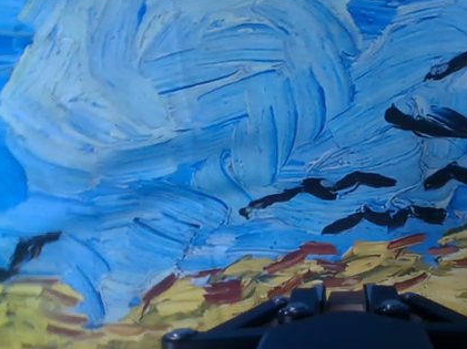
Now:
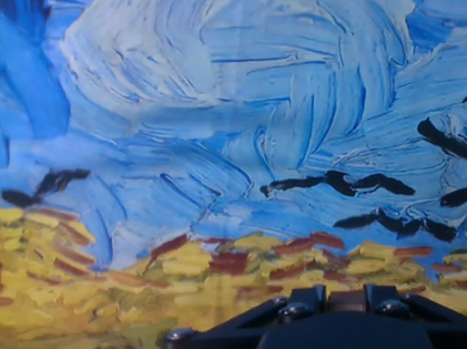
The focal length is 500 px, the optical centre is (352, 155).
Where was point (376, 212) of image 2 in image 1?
[362, 210]
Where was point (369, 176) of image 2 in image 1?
[347, 176]
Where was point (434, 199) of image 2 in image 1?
[417, 185]
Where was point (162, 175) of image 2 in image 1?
[136, 220]
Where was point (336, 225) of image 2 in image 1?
[324, 232]
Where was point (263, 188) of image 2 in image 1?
[242, 211]
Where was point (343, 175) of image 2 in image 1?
[320, 181]
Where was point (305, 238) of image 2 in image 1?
[296, 251]
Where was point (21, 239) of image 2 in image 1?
[7, 313]
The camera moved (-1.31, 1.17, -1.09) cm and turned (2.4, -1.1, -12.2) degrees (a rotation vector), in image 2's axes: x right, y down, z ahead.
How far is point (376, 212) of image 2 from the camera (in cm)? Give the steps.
Match in image 1: (362, 210)
Lens distortion: small
Corrected for the turn = (362, 210) rotated by (-2.4, 1.1, 12.2) degrees = (357, 233)
Disparity in y = 233 - 212 = 21 px
Pixels from centre = 233 - 155 = 78 px
Depth = (focal length * move down - pixels from centre * move ahead) / disparity = (500 * 1.17 - 78 * (-1.09)) / 21 = (585 - (-85.02)) / 21 = 670.02 / 21 = 31.9 cm
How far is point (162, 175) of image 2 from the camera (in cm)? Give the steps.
Match in image 1: (136, 220)
Lens distortion: small
Corrected for the turn = (136, 220) rotated by (-2.4, 1.1, 12.2) degrees = (135, 195)
Disparity in x = 135 - 162 = -27 px
Pixels from centre = 135 - 352 = -217 px
Depth = (focal length * move right - pixels from centre * move ahead) / disparity = (500 * (-1.31) - (-217) * (-1.09)) / (-27) = (-655 - 236.53) / (-27) = -891.53 / (-27) = 33.0 cm
